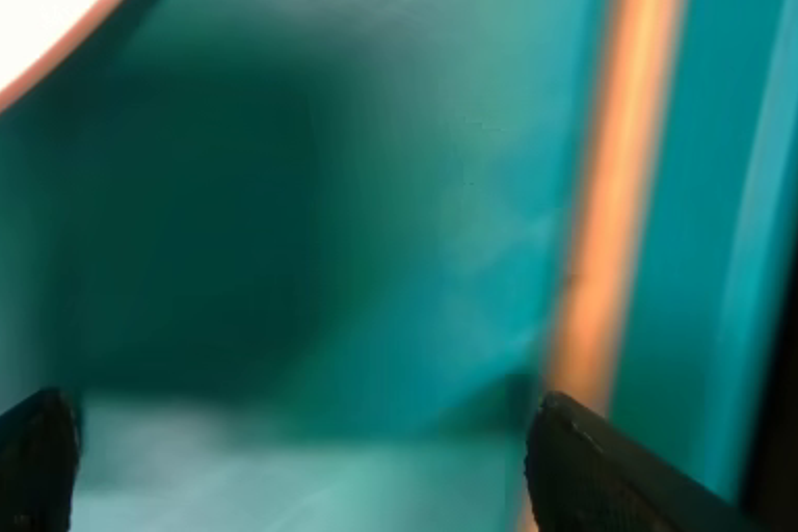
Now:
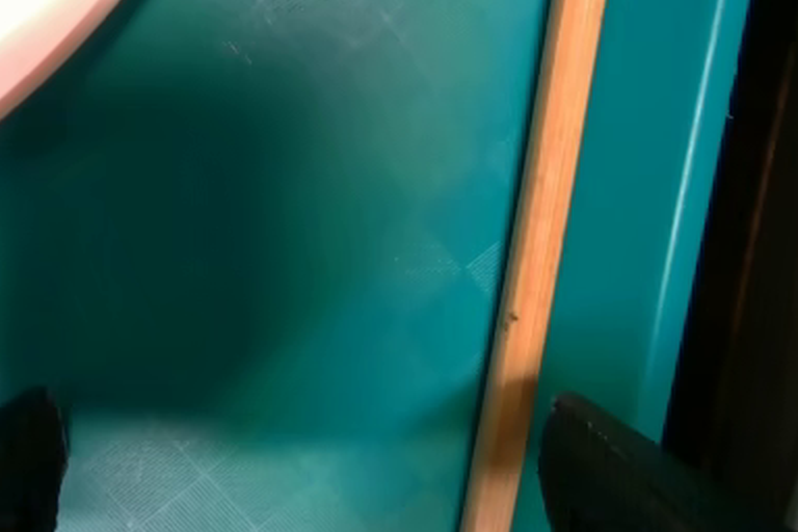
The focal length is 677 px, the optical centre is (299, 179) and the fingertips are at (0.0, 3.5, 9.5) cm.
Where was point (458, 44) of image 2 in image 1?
out of view
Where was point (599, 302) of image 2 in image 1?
[668, 279]
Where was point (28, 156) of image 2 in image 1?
[69, 121]
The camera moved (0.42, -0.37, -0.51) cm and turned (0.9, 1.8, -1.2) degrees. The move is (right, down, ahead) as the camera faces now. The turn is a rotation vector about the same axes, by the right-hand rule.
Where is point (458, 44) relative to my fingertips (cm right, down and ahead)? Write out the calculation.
In image 1: out of view, so can't triangulate
Estimated depth ≈ 9.9 cm
Right of the camera = (x − centre x) × depth ÷ focal length = (458 − 299) × 9.9 ÷ 677 = 2.3 cm
Down from the camera = (y − centre y) × depth ÷ focal length = (44 − 179) × 9.9 ÷ 677 = -2.0 cm
Offset = (right, down, depth) − fingertips = (2.3, -2.0, 9.9) − (0.0, 3.5, 9.5) = (2.3, -5.5, 0.4) cm
Between the fingers? no
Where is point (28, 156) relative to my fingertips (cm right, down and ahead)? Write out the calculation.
In image 1: (69, 121)
Lens distortion: small
Corrected for the turn = (69, 121) rotated by (-0.9, -1.8, 1.2) degrees = (47, 126)
Parallax in y = 126 − 156 = -30 px
Pixels from centre = 126 − 179 = -53 px
Depth = (focal length × move down − pixels from centre × move ahead) ÷ parallax = (677 × (-0.37) − (-53) × (-0.51)) ÷ (-30) = (-250.49 − 27.03) ÷ (-30) = -277.52 ÷ (-30) = 9.3 cm
Right of the camera = (x − centre x) × depth ÷ focal length = (28 − 299) × 9.3 ÷ 677 = -3.7 cm
Down from the camera = (y − centre y) × depth ÷ focal length = (156 − 179) × 9.3 ÷ 677 = -0.3 cm
Offset = (right, down, depth) − fingertips = (-3.7, -0.3, 9.3) − (0.0, 3.5, 9.5) = (-3.7, -3.8, -0.2) cm
Between the fingers? no
